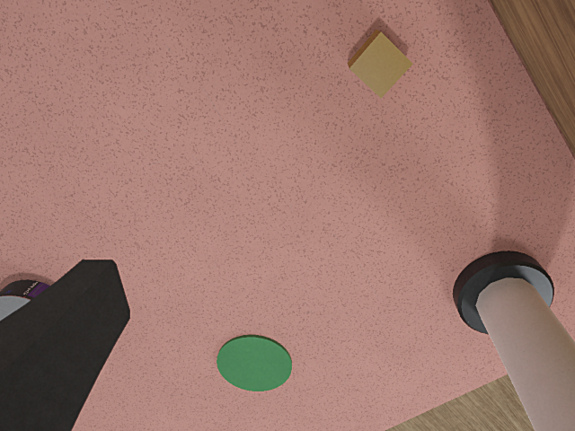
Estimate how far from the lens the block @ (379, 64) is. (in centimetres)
28.0
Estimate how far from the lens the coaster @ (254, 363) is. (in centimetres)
46.1
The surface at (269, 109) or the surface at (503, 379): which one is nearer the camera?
surface at (269, 109)
